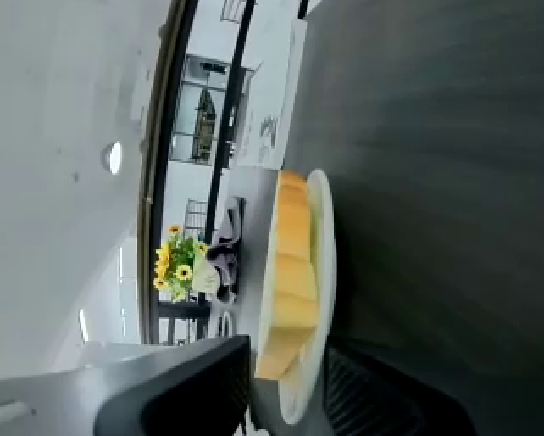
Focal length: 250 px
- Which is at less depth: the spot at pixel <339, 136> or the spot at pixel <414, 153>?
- The spot at pixel <414, 153>.
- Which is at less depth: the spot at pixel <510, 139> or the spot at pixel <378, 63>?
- The spot at pixel <510, 139>.
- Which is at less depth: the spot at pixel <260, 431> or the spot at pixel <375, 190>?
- The spot at pixel <375, 190>.
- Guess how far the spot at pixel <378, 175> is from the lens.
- 0.135 metres.
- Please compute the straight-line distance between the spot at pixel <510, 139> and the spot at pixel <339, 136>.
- 0.121 metres.
